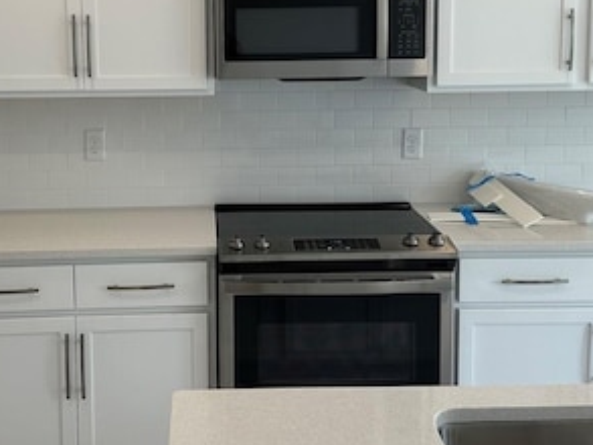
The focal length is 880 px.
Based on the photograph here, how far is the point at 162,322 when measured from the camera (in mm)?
2804

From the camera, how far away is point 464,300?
287 cm

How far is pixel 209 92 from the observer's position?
2.93 meters

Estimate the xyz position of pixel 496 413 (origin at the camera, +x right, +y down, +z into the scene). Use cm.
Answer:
(36, 34, 165)

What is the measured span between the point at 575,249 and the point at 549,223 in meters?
0.24

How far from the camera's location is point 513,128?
11.0 ft

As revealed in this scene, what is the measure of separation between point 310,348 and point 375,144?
896 millimetres

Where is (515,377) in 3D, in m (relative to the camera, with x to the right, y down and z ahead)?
(0.70, 0.49, 2.94)

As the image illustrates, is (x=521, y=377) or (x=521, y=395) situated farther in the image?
(x=521, y=377)

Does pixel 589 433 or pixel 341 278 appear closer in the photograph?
pixel 589 433

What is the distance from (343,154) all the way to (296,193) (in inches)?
9.0

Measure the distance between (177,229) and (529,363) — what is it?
122 centimetres

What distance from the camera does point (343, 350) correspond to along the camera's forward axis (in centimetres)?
283

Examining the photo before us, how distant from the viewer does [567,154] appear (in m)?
3.40

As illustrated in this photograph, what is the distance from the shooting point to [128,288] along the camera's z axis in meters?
2.77

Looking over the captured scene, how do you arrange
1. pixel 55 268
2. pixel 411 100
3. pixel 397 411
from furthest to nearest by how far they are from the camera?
pixel 411 100 → pixel 55 268 → pixel 397 411

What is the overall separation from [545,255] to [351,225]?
0.63m

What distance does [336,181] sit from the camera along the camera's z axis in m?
3.35

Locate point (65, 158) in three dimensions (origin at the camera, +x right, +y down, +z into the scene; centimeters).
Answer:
(-86, -24, 322)

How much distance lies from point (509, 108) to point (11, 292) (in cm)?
191

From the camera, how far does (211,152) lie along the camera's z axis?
10.7 ft

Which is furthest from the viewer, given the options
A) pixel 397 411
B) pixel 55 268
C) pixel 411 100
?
pixel 411 100

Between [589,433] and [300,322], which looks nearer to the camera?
[589,433]
